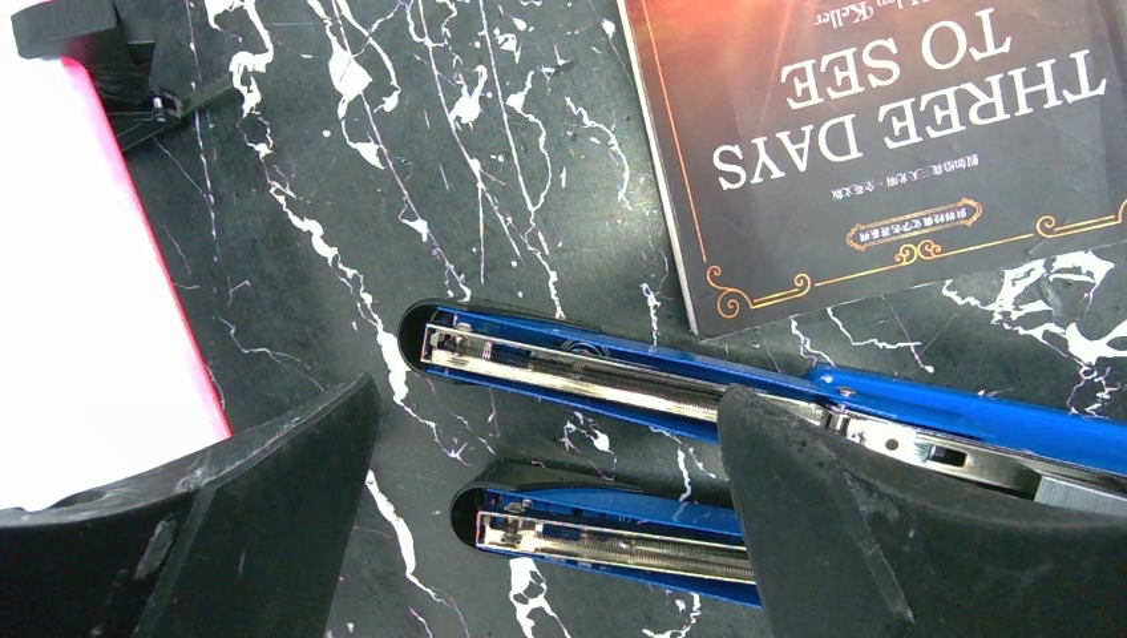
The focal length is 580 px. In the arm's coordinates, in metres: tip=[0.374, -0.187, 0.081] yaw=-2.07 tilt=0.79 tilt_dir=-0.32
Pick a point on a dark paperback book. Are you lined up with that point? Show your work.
Dark paperback book: at (889, 133)
Going straight down, the gripper lands at: (566, 366)
Offset right in the picture ≈ 0.097 m
Offset up in the picture ≈ 0.072 m
Picture right, in the arm's axes = (cos(yaw), sin(yaw)) = (cos(-2.07), sin(-2.07)) = (-0.479, -0.878)
Picture up, in the arm's axes = (-sin(yaw), cos(yaw)) = (0.878, -0.479)
Move = offset right * picture right + offset up * picture up = 0.097 * (-0.479, -0.878) + 0.072 * (0.878, -0.479) = (0.017, -0.120) m
New position = tip + move = (0.374, -0.187) + (0.017, -0.120) = (0.391, -0.307) m
Distance to move = sqrt(0.017^2 + (-0.120)^2) = 0.121 m
Lined up (within 0.02 m)? 0.121 >= 0.02, so no
